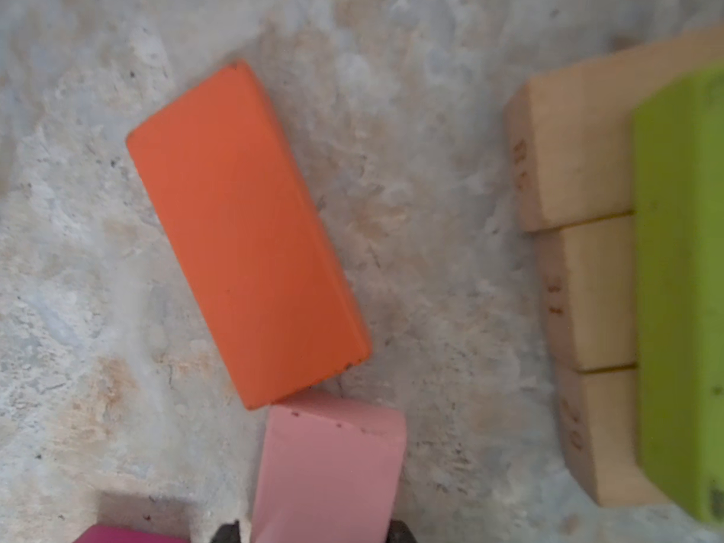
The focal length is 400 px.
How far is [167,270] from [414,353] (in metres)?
0.064

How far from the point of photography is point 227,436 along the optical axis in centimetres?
9.5

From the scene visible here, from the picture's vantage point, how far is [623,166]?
75mm

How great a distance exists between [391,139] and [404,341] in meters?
0.042

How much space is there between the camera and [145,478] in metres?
0.097

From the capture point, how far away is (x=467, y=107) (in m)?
0.090

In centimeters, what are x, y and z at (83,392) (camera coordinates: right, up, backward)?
(-7.7, -3.1, -9.8)

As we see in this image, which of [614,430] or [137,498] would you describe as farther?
[137,498]

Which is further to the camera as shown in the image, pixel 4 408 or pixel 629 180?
pixel 4 408

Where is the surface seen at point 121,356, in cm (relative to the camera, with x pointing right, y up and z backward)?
(-6.4, -2.1, -9.7)

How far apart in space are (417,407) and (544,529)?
0.129 feet

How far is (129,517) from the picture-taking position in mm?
98

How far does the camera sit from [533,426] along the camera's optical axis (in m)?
0.092

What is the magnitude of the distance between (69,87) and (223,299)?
6.7 cm

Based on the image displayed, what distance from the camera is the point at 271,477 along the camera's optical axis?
80 millimetres

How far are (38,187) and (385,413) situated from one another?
0.339 feet

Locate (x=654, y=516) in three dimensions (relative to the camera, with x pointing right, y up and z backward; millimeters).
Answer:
(64, -51, -91)

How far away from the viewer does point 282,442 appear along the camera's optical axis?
79 mm

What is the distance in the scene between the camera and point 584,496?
9.2 centimetres
